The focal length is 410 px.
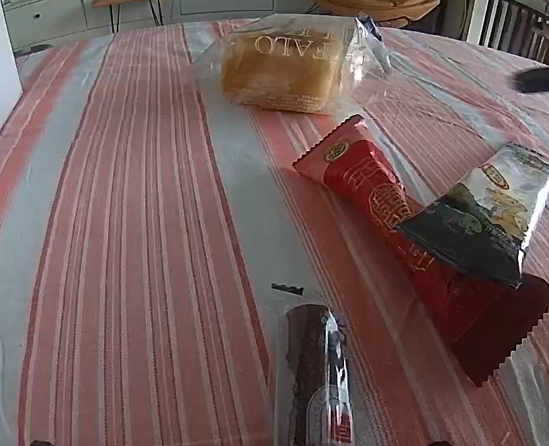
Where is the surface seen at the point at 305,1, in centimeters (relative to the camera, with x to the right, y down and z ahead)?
(23.0, -150.7, 249.2)

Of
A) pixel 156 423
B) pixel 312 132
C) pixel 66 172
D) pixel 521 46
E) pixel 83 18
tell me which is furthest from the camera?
pixel 83 18

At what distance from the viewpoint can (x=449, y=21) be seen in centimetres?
216.3

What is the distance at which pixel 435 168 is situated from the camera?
229 mm

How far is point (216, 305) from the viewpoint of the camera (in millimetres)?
142

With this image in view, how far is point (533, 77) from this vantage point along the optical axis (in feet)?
0.424

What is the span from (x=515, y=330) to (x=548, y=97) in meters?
0.452

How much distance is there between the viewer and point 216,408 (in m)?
0.112

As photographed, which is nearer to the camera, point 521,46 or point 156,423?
point 156,423

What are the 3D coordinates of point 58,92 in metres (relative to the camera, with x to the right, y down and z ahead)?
(-0.174, -0.120, 0.305)

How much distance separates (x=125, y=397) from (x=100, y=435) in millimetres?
15

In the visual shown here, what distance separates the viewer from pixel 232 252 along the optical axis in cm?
16.2

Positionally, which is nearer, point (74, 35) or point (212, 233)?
point (212, 233)

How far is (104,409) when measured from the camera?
0.355 ft

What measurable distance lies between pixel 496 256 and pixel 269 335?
0.080 metres

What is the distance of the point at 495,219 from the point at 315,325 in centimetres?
7.6

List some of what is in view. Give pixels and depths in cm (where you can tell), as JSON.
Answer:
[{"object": "red packet", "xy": [405, 247]}, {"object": "bagged bread loaf", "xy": [287, 67], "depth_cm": 24.2}, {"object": "black-and-gold packet", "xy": [482, 215], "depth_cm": 13.6}]

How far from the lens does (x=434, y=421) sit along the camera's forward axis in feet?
0.368
